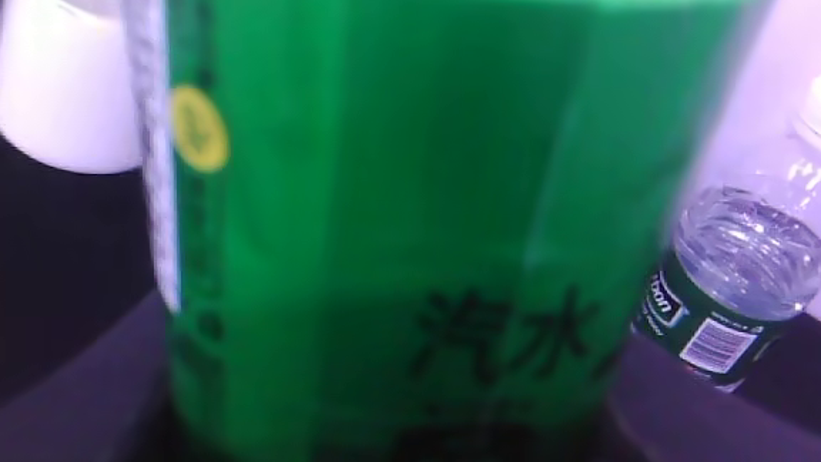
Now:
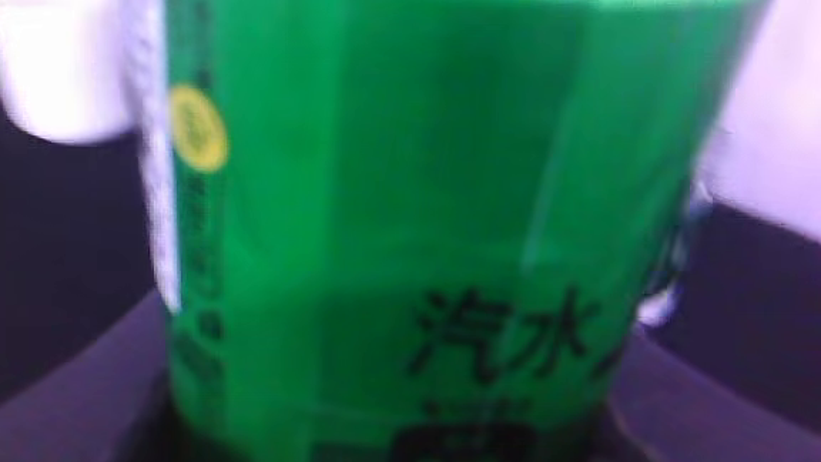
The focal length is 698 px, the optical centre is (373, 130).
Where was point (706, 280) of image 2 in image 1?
[766, 371]
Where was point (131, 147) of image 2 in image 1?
hidden
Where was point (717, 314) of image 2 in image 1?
[773, 404]
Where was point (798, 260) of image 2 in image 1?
out of view
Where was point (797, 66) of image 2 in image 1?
out of view
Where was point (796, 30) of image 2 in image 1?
out of view
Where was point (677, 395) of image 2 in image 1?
on the gripper
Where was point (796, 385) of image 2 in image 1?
out of view
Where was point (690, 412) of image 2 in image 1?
on the gripper
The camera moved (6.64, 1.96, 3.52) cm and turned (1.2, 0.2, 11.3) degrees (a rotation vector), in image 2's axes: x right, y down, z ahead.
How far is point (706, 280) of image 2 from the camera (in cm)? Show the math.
In image 1: (766, 371)
Lens distortion: small
Corrected for the turn = (766, 371) rotated by (-1.2, -0.2, -11.3) degrees = (806, 305)
Parallax in x = 806 − 706 = 100 px
Pixels from centre = 806 − 373 = 433 px
Depth = (focal length × move right − pixels from centre × move ahead) / parallax = (698 × 6.64 − 433 × 3.52) / 100 = (4634.72 − 1524.16) / 100 = 3110.56 / 100 = 31.1 cm
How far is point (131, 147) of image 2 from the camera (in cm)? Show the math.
In image 1: hidden, so can't triangulate
Depth ≈ 38.8 cm
